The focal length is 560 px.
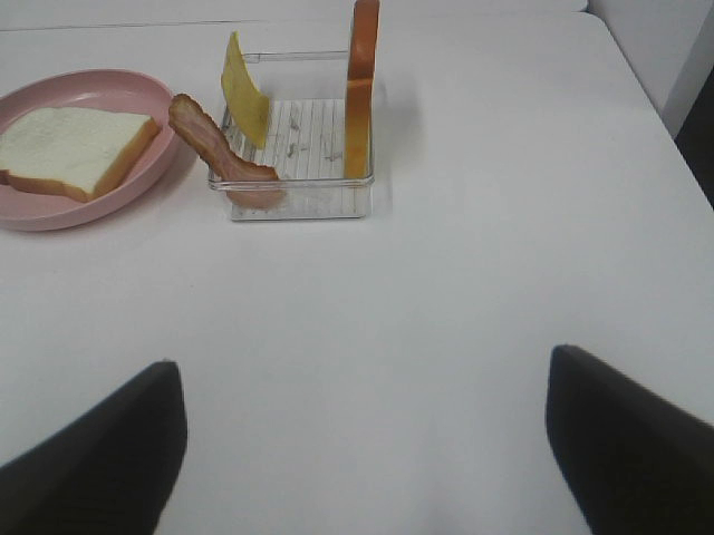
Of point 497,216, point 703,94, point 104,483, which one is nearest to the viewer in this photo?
point 104,483

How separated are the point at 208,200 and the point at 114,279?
0.10 meters

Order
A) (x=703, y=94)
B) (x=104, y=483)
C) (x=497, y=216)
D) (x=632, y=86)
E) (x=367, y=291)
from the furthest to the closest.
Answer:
(x=632, y=86) > (x=703, y=94) > (x=497, y=216) > (x=367, y=291) > (x=104, y=483)

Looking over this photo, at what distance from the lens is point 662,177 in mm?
491

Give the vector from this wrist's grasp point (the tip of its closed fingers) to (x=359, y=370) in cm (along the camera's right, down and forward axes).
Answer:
(0.2, 5.4, 26.1)

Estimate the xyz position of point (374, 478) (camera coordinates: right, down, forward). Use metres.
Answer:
(0.010, 0.139, 0.335)

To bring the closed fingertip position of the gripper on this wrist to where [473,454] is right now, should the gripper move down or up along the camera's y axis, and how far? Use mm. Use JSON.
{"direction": "down", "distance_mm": 95}

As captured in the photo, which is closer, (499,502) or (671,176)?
(499,502)

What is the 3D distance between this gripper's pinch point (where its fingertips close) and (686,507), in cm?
6.3

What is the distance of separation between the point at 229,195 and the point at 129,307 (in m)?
0.12

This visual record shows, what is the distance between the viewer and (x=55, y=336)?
411 millimetres

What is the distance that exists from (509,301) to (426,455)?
13.2 centimetres

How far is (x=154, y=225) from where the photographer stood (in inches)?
18.86

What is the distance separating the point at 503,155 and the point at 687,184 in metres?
0.15

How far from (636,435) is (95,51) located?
720mm

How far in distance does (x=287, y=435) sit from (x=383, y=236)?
0.18m

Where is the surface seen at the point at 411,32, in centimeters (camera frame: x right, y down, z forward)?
(6.4, -25.4, 66.3)

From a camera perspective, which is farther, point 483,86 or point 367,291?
point 483,86

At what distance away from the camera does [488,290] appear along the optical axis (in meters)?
0.42

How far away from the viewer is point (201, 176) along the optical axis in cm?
51.7

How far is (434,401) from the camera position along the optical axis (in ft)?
1.20

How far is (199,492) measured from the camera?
335 millimetres

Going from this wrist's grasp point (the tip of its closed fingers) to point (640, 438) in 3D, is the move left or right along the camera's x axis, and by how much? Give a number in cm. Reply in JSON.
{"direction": "right", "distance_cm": 4.3}

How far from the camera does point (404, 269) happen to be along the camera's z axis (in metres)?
0.44

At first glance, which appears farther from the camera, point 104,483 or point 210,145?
point 210,145

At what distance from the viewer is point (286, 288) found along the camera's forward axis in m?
0.43

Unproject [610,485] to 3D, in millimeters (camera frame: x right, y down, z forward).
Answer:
(43, 41, 96)
